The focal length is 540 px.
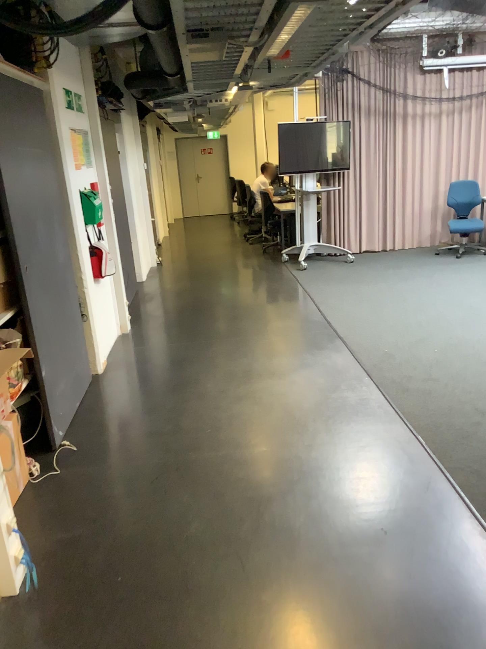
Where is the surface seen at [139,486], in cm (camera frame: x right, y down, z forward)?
(-51, 84, 268)

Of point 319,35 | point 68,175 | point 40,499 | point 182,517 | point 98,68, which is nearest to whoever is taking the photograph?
point 182,517

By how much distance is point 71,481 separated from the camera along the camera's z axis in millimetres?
2771

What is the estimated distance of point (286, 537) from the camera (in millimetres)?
2260

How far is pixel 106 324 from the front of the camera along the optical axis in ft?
15.0

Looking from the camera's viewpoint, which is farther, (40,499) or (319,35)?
(319,35)

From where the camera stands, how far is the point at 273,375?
391 cm

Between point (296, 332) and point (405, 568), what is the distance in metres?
2.83

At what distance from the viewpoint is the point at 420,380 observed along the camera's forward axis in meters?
3.63

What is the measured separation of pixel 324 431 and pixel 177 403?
1.03 metres

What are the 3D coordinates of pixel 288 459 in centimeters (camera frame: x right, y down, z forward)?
(25, 74, 283)

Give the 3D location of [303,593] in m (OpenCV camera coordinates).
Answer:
(0.23, 1.01, 1.98)

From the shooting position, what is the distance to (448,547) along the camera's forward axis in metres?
2.15

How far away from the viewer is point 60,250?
11.5ft

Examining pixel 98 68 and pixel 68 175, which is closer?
pixel 68 175

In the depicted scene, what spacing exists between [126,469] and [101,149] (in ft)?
9.82

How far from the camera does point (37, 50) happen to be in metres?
3.41

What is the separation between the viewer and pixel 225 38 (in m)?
2.51

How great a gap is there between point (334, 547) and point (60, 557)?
1.13m

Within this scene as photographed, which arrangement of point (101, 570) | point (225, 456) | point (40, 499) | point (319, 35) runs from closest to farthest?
point (101, 570) < point (40, 499) < point (225, 456) < point (319, 35)

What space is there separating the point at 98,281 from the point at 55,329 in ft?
3.65

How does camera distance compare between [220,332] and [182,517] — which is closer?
[182,517]

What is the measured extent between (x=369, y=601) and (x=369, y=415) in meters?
1.40
